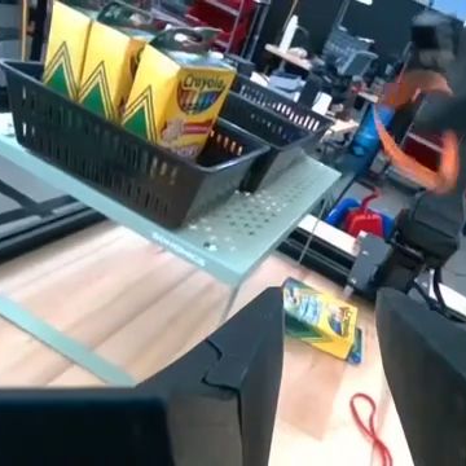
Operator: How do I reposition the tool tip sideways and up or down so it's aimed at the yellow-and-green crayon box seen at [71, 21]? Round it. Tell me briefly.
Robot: That's 15 centimetres left and 9 centimetres up.
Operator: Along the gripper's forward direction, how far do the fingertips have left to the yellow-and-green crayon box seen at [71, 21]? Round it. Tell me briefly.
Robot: 19 centimetres more.
